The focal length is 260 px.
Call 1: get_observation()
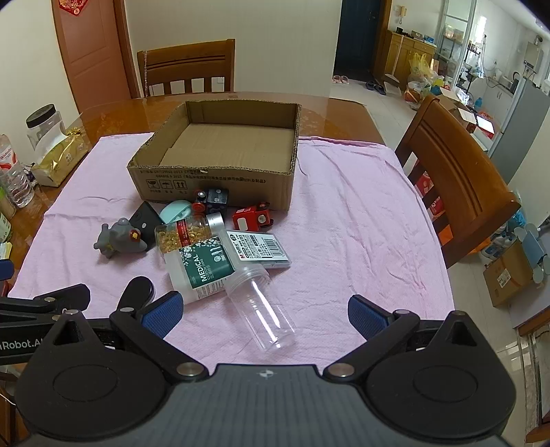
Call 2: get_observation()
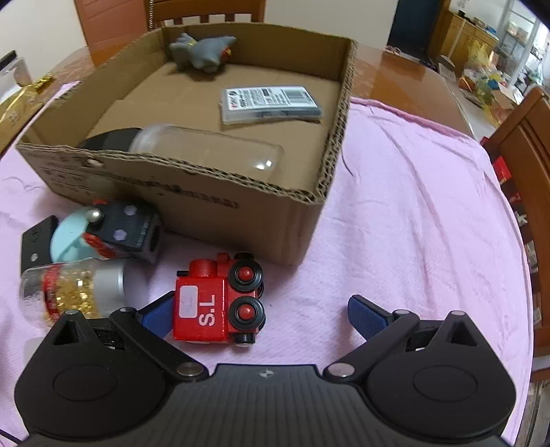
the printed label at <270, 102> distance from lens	0.202 metres
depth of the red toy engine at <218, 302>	0.130 metres
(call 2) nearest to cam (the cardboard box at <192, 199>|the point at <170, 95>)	the cardboard box at <192, 199>
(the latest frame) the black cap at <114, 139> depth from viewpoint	0.182 metres
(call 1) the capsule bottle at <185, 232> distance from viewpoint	0.313 metres
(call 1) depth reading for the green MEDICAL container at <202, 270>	0.282 metres
